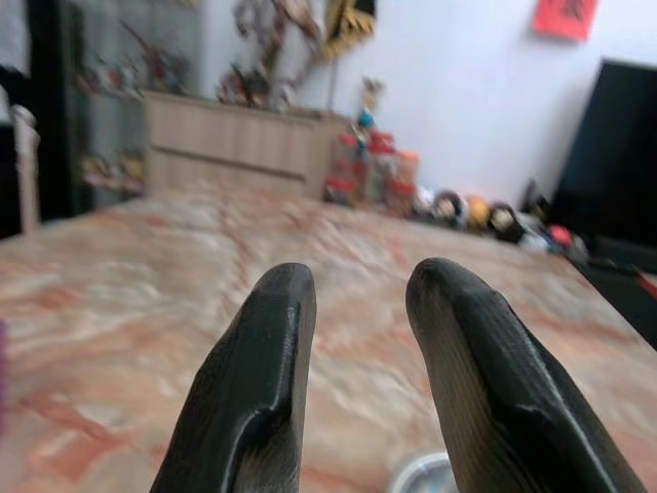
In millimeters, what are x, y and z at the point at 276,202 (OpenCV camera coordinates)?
(-123, -95, 923)

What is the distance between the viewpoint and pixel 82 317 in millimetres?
410

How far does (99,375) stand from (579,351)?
533 mm

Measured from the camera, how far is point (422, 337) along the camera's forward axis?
94mm

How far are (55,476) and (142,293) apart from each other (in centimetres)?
24.0

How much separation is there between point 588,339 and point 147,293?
56.7 cm

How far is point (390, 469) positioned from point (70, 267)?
0.435m

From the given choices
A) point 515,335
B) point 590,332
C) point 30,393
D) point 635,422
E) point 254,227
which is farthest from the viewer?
point 254,227

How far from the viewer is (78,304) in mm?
432

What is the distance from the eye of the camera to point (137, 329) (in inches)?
16.05

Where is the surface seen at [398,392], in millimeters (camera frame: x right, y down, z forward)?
(62, 137, 384)

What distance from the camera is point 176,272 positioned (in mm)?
530

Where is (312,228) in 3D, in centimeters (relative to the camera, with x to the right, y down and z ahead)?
(-3.7, -3.2, 79.9)

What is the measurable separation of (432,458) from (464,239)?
2.254 ft

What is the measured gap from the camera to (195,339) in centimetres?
40.7

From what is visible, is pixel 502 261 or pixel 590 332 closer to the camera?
pixel 590 332

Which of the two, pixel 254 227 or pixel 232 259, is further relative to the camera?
pixel 254 227

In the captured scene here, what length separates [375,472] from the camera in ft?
0.972

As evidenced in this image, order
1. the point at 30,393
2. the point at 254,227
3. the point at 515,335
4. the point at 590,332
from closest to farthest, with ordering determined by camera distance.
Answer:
the point at 515,335
the point at 30,393
the point at 590,332
the point at 254,227

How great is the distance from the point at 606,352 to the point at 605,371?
0.054 m

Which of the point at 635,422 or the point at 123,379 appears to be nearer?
the point at 123,379

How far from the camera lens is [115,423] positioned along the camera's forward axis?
0.978 feet

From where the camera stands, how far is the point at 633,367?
0.501 metres
